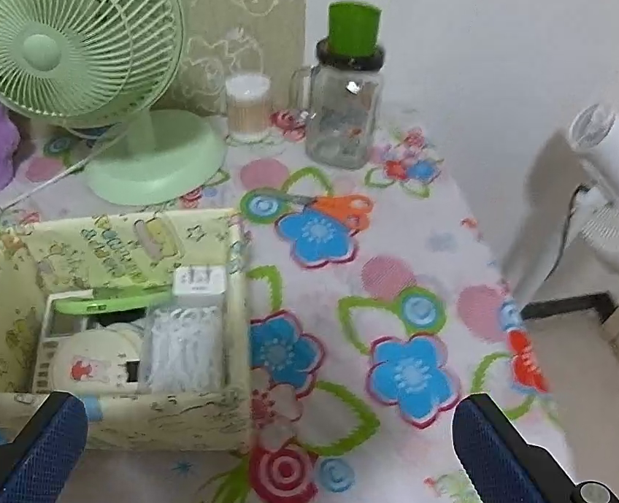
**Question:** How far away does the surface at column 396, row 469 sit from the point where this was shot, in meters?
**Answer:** Approximately 0.302 meters.

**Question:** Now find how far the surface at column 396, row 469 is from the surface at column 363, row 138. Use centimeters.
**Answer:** ~33.9 centimeters

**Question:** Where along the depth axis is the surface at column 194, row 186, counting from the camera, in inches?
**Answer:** Roughly 19.1 inches.

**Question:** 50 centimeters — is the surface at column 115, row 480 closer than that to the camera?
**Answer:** yep

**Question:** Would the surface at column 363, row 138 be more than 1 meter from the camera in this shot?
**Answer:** nope

